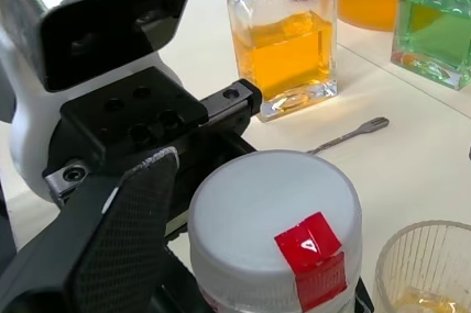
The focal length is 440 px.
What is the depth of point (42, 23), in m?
0.09
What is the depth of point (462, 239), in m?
0.21
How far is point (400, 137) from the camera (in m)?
0.40
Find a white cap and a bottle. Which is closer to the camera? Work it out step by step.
White cap: at (259, 197), depth ~ 10.4 cm
Bottle: at (448, 18), depth ~ 42.0 cm
Depths: 10.4 < 42.0
Closer: white cap
